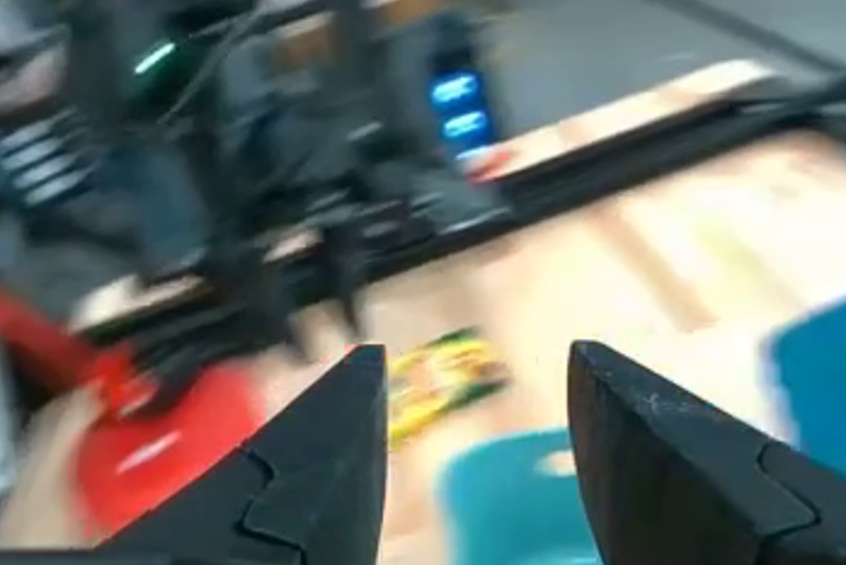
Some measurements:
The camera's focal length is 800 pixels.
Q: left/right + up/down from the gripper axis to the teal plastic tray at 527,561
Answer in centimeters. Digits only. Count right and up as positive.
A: [4.5, -23.4]
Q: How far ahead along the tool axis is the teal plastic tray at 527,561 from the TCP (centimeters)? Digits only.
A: 22.9
